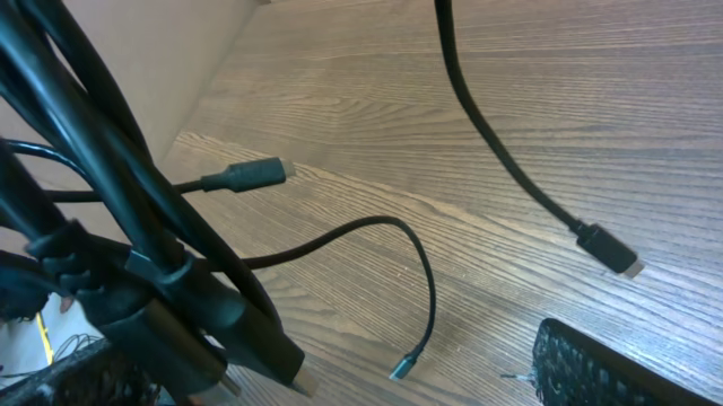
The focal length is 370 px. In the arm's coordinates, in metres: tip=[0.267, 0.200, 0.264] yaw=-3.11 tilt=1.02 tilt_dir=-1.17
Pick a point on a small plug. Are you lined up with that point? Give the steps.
Small plug: at (402, 368)
Going straight down, the gripper lands at: (527, 378)
Error right in the image ≈ -0.113 m
Error up in the image ≈ 0.012 m
Image right, in the arm's axes = (cos(yaw), sin(yaw)) = (cos(-3.11), sin(-3.11)) = (-1.000, -0.032)
Image up, in the arm's axes = (-sin(yaw), cos(yaw)) = (0.032, -1.000)
Move = error right × image right + error up × image up = -0.113 × (-1.000, -0.032) + 0.012 × (0.032, -1.000) = (0.113, -0.008) m
Goal = tip + move = (0.267, 0.200) + (0.113, -0.008) = (0.380, 0.192) m
Length of the move = √(0.113² + (-0.008)²) = 0.113 m
Lined up (within 0.02 m)? 0.113 ≥ 0.02, so no
